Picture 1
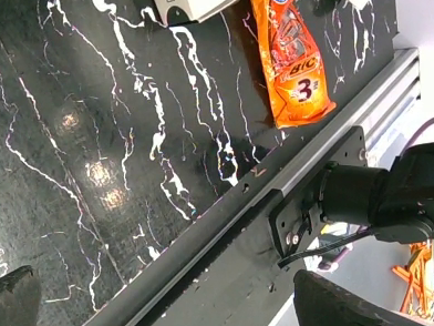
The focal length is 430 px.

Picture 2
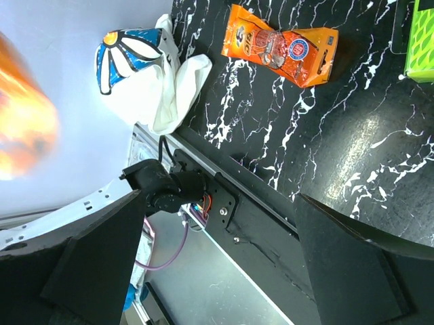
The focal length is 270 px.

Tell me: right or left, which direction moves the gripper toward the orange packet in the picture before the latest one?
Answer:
Right
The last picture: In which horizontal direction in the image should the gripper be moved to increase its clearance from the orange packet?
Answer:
Left
